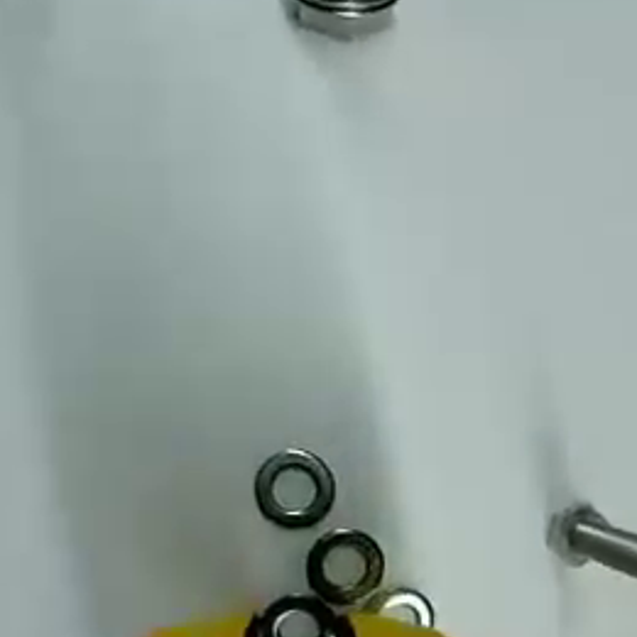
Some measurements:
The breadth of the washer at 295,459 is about 1.9cm.
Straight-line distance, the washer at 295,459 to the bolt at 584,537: 7.7cm.
